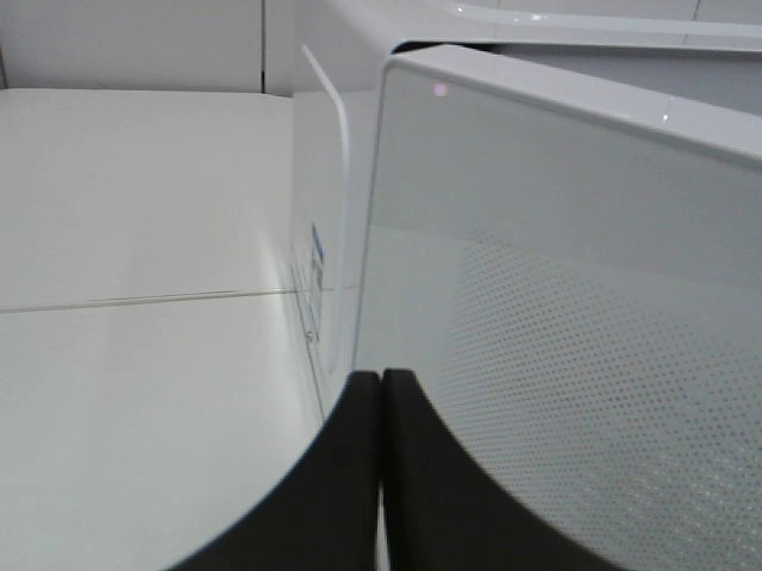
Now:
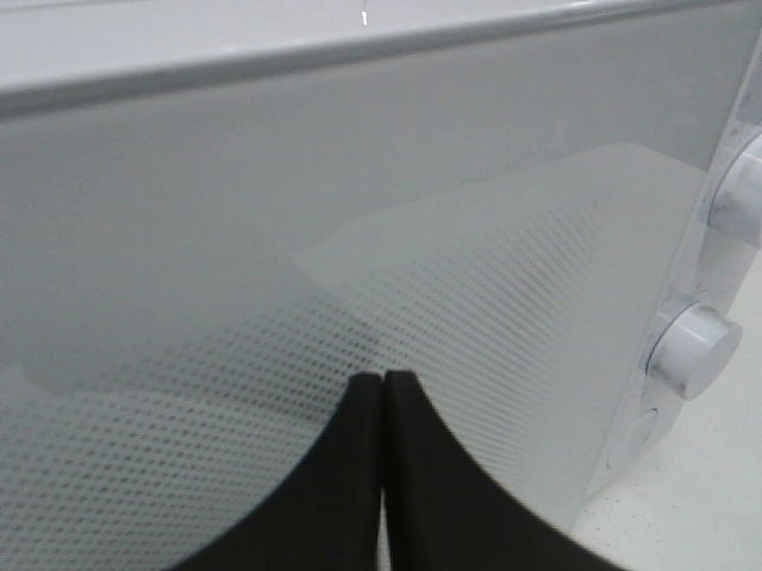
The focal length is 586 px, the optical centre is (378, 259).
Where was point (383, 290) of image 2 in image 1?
out of view
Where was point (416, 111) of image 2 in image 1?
out of view
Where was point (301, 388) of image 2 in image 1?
out of view
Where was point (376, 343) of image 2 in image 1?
out of view
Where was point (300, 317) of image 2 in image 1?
out of view
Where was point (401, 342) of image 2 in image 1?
out of view
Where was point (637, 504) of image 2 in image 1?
out of view
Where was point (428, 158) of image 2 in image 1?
out of view
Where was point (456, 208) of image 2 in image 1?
out of view
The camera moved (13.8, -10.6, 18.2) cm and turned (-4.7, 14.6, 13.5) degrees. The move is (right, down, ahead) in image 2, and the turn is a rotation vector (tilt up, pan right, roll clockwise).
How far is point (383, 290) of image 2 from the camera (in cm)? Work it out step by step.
Same point in image 1: out of view, so can't triangulate
Estimated depth ≈ 11.8 cm
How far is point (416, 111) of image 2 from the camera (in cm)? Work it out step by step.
Same point in image 1: out of view, so can't triangulate
Estimated depth ≈ 10.3 cm
